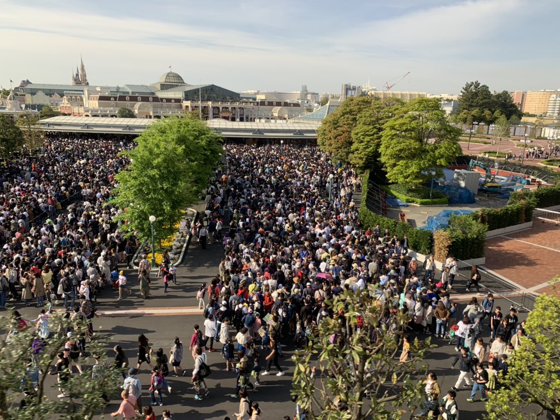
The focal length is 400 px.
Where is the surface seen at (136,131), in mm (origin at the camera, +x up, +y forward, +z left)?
(11484, 59219, 21008)

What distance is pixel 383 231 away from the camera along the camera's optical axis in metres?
21.3

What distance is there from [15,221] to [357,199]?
21.2 m

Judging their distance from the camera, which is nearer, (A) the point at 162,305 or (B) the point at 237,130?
(A) the point at 162,305

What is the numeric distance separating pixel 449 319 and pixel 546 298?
5.82 metres

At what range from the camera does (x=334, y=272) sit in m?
14.0

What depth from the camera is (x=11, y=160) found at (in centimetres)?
3662

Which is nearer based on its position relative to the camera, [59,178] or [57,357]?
[57,357]

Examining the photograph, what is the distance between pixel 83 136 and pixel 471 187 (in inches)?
2104

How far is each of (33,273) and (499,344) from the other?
46.6 feet

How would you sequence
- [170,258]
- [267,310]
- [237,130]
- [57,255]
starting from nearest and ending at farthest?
[267,310]
[57,255]
[170,258]
[237,130]

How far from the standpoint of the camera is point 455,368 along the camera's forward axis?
35.7ft

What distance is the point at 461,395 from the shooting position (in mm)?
9828

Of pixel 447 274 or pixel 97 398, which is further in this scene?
pixel 447 274

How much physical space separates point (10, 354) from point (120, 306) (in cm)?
967

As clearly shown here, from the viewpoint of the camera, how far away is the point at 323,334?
5.13 meters

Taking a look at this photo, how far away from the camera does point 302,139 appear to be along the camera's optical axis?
63.9 m

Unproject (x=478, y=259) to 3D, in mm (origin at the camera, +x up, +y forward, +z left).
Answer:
(-2345, 19172, -9418)

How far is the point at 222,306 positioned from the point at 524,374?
734cm

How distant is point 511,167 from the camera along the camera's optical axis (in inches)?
1794

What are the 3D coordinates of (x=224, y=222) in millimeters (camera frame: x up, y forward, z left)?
(-741, 23344, 3202)

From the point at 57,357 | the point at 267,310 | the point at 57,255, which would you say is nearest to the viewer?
the point at 57,357

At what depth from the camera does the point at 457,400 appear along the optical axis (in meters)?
9.62
